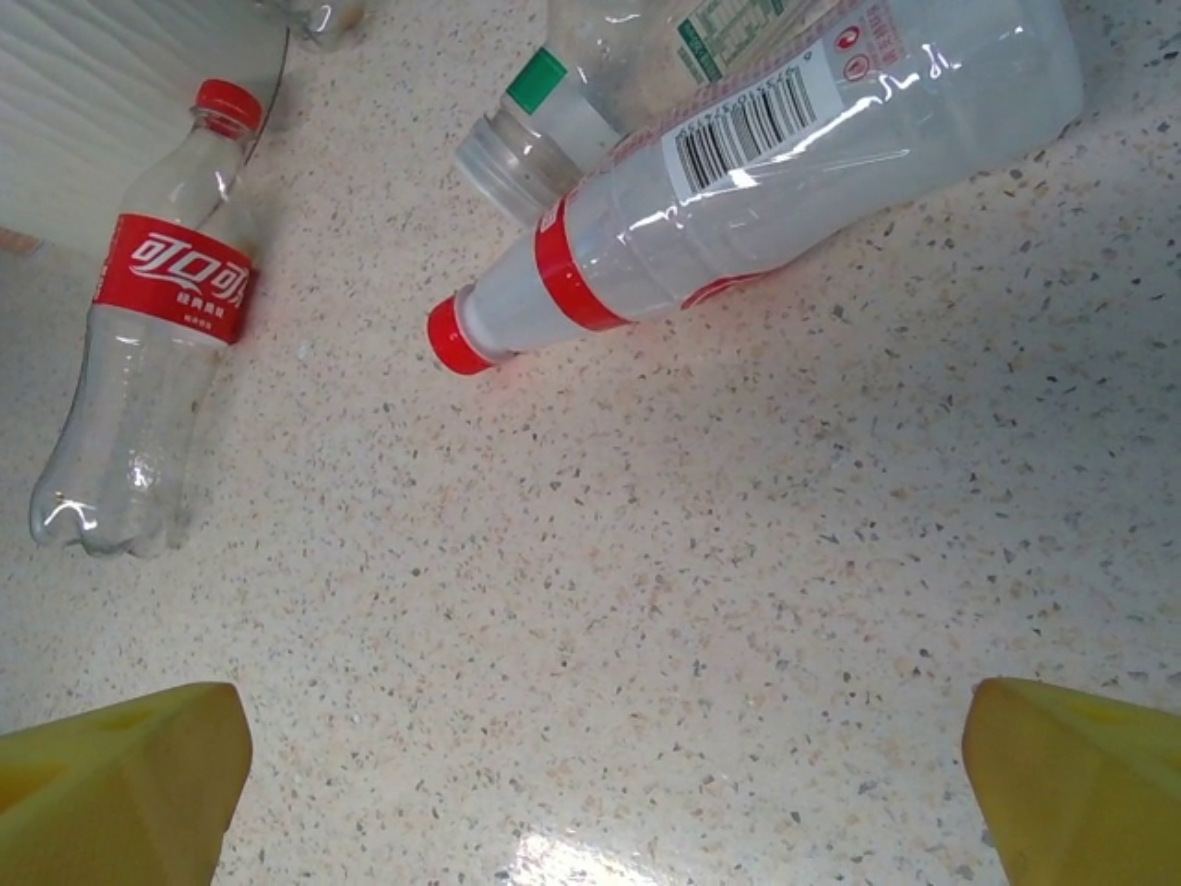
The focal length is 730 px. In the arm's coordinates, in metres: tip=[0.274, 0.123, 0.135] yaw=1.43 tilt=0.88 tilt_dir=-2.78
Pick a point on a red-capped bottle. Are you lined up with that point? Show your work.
Red-capped bottle: pixel (775, 167)
Where the gripper would land if lowered straight down: (832, 685)
Error right in the picture: about 0.011 m (measured parallel to the ground, though from here the point appears left of the landing spot)
Error up in the picture: about 0.125 m
Picture right, in the arm's axes = (cos(yaw), sin(yaw)) = (cos(1.43), sin(1.43)) = (0.140, 0.990)
Picture up, in the arm's axes = (-sin(yaw), cos(yaw)) = (-0.990, 0.140)
Move = error right * picture right + error up * picture up = 0.011 * (0.140, 0.990) + 0.125 * (-0.990, 0.140) = (-0.122, 0.028) m
Goal = tip + move = (0.274, 0.123) + (-0.122, 0.028) = (0.152, 0.151) m
Distance to move = sqrt((-0.122)^2 + 0.028^2) = 0.125 m
Lined up (within 0.02 m)? 0.125 >= 0.02, so no
